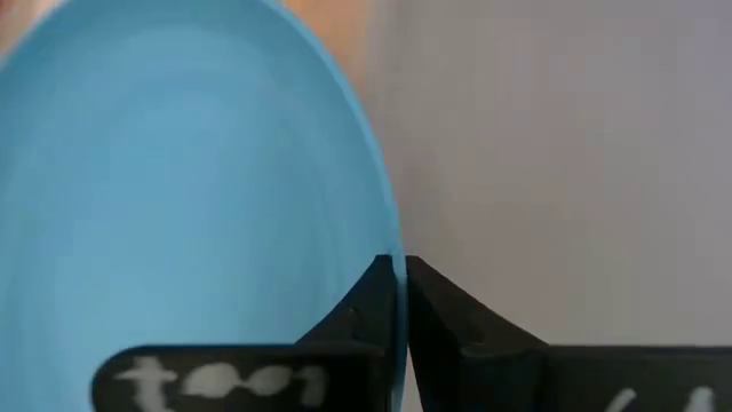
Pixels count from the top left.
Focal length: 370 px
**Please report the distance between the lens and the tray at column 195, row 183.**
roughly 14.8 cm

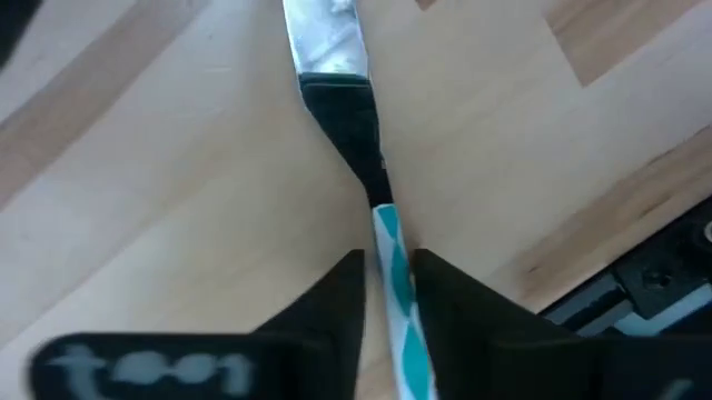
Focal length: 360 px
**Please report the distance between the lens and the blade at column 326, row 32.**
roughly 8.5 cm

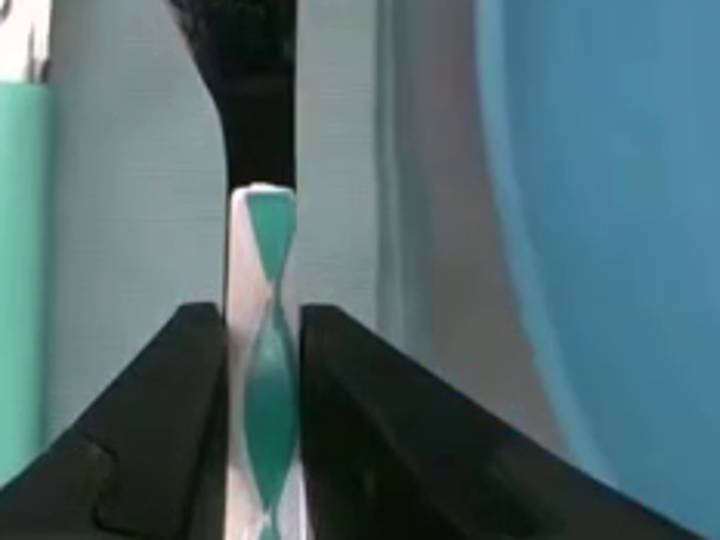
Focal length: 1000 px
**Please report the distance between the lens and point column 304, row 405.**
roughly 9.7 cm

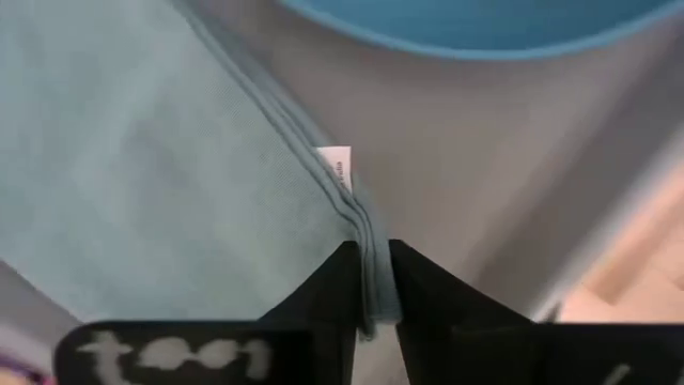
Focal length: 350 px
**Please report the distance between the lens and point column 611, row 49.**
roughly 13.8 cm

